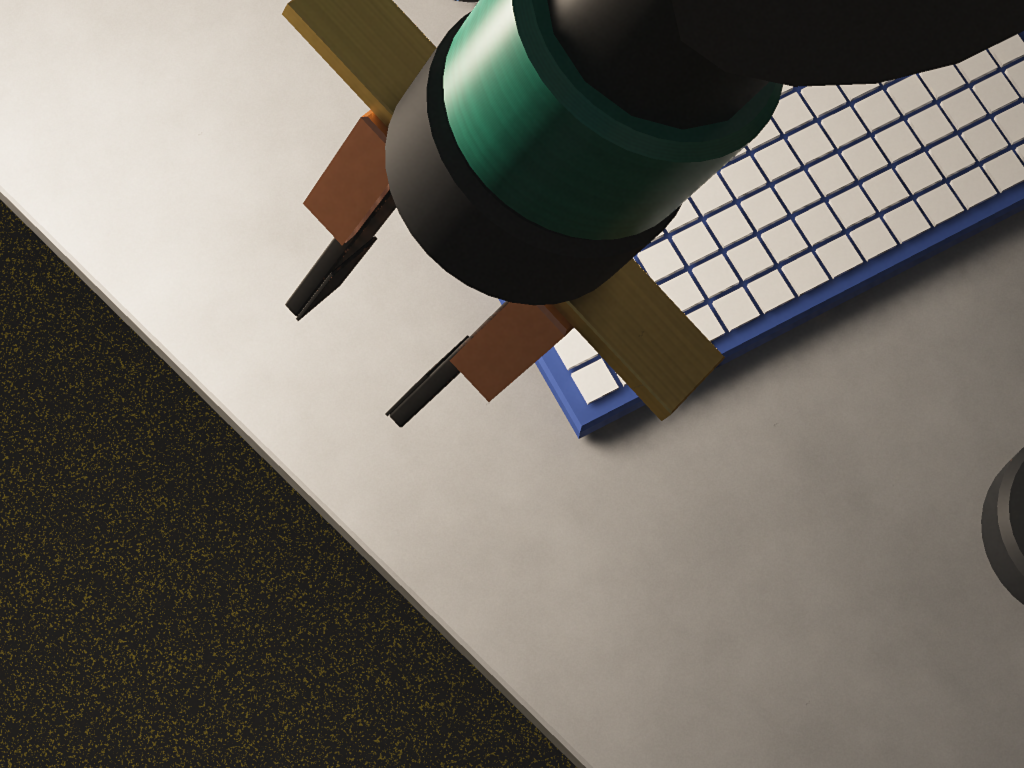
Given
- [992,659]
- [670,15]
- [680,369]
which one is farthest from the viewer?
[992,659]

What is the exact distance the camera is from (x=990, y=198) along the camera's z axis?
0.843 metres

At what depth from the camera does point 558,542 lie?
80.2 cm

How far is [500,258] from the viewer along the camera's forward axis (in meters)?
0.391

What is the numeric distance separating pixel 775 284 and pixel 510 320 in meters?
0.410

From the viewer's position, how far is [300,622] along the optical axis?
5.563 feet

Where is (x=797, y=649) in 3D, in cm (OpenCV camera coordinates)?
(12.9, 12.0, 78.8)

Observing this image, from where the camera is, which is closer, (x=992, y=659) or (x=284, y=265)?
(x=992, y=659)

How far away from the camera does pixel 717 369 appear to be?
0.830 meters

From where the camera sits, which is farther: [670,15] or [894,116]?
[894,116]

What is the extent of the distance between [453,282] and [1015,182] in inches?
10.82

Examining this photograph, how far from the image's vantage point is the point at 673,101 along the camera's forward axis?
34.0cm

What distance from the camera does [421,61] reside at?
425 mm

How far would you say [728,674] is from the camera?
30.85 inches

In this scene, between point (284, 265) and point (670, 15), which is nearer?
point (670, 15)

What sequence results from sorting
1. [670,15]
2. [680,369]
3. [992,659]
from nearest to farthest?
[670,15] → [680,369] → [992,659]

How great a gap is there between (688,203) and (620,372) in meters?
0.427

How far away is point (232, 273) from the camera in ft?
2.766

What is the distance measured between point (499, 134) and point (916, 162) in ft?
1.722

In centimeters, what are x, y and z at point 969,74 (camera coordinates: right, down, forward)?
(22.5, -15.2, 86.1)

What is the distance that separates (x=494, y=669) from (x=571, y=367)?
5.62 inches

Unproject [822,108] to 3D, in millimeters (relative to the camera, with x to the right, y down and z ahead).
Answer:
(152, -135, 854)

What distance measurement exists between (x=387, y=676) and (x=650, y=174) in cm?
137.3
